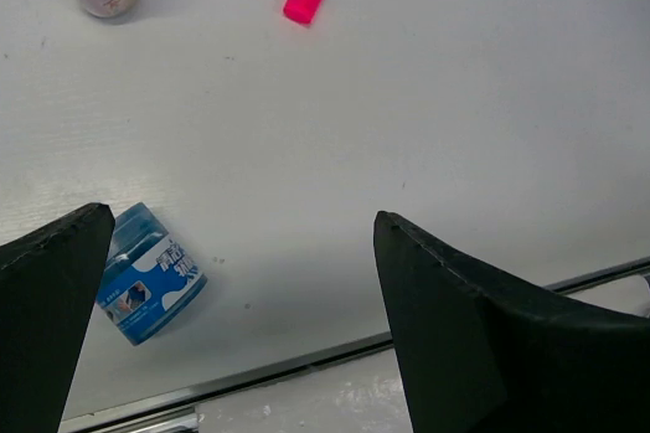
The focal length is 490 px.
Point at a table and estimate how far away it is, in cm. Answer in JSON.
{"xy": [421, 111], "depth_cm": 41.8}
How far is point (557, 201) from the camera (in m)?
0.429
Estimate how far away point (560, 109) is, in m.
0.445
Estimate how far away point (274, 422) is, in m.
0.349
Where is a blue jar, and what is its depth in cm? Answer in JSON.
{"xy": [148, 290], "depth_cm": 29.3}
